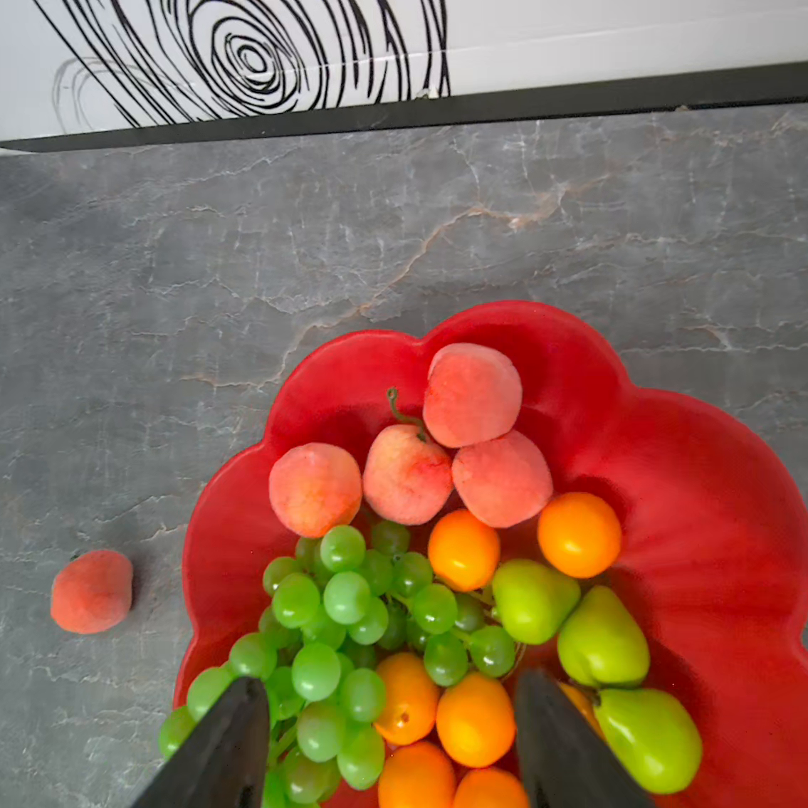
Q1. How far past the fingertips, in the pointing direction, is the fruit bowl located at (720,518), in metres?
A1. Something like 0.072 m.

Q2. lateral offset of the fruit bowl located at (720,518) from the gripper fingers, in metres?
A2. Roughly 0.117 m to the right.

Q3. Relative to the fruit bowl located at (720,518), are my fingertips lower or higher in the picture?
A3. In the picture, the fingertips appear lower than the fruit bowl located at (720,518).

